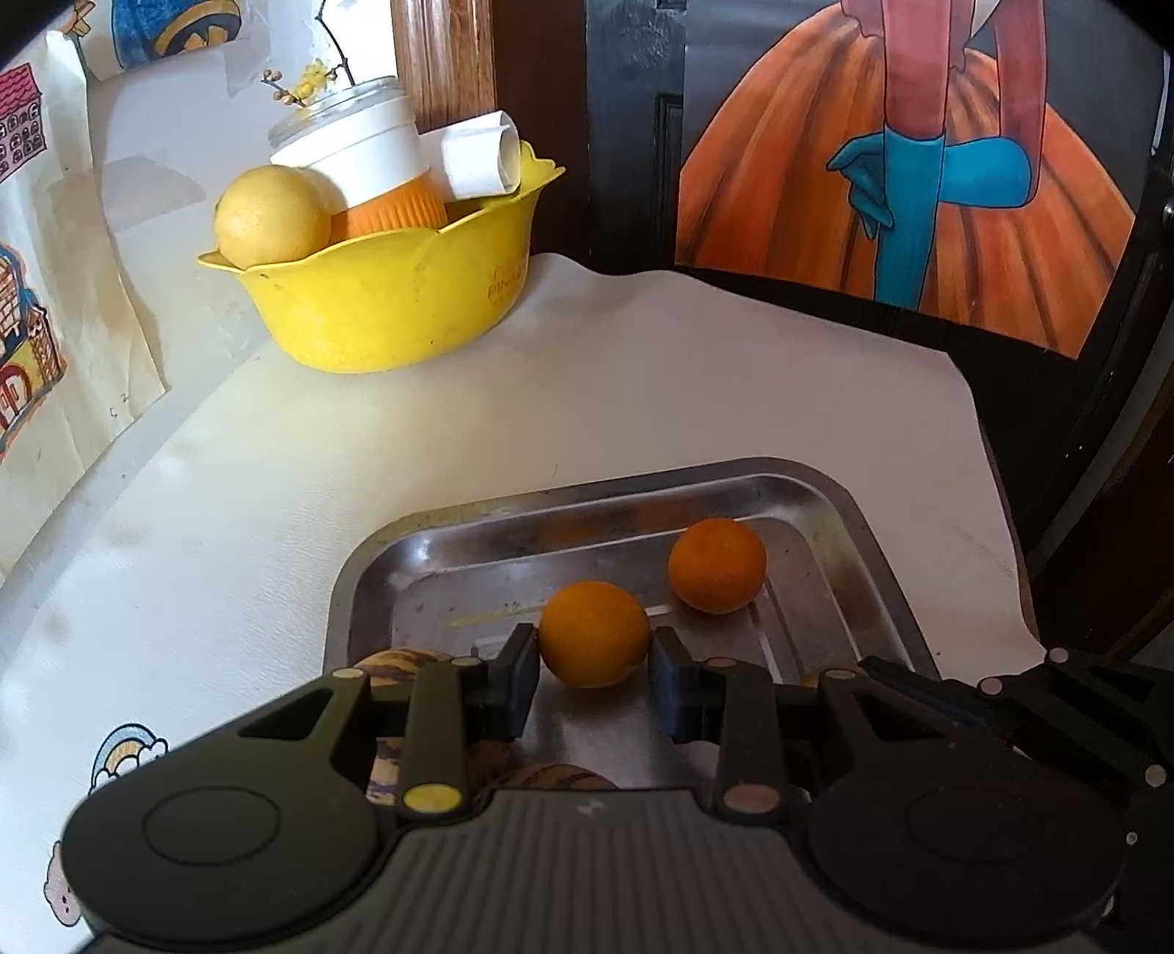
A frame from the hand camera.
Question: Check which of the yellow bowl at pixel (389, 299) and the small orange at pixel (719, 558) is farther from the camera. Answer in JSON.
Answer: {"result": "yellow bowl"}

Question: What's the actual width across the small orange at pixel (719, 558)? Report lengths in m. Answer in JSON.
Answer: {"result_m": 0.033}

Question: Between the yellow fruit at pixel (271, 216) and the yellow bowl at pixel (389, 299), what's the distance? Report lengths in m. Answer in JSON.
Answer: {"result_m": 0.074}

